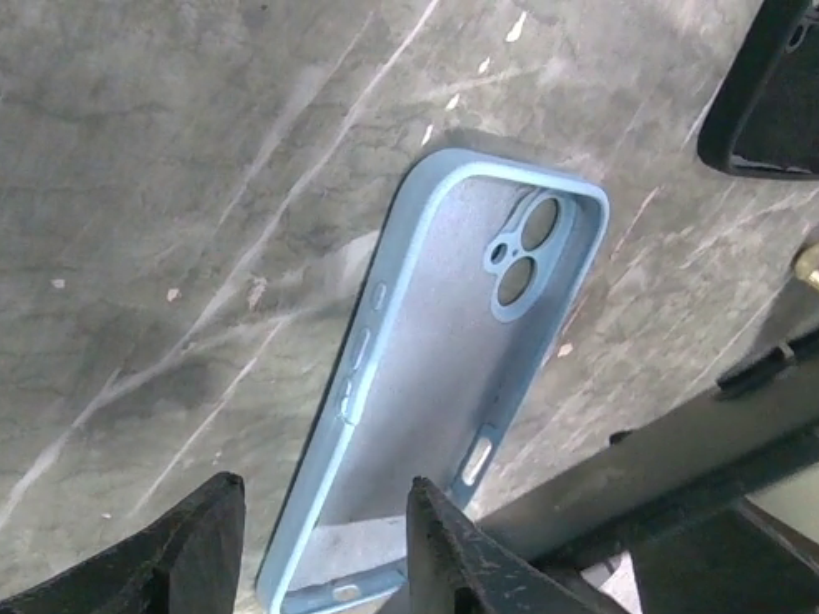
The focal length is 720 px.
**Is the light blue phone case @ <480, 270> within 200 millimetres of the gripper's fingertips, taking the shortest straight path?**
Yes.

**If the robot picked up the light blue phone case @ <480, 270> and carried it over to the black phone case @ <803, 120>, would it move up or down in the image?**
Up.

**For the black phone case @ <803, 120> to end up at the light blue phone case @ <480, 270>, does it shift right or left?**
Left.

